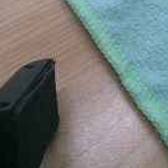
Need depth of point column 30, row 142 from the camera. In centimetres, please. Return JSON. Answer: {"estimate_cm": 7.6}
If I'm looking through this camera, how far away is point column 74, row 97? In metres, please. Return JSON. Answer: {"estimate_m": 0.111}
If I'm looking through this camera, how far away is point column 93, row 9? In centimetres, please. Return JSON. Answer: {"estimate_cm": 11.7}
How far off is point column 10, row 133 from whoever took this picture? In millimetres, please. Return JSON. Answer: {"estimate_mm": 70}
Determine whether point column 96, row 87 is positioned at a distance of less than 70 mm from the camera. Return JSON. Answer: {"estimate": false}
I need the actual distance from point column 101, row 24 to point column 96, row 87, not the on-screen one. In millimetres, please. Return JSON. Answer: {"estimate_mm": 26}
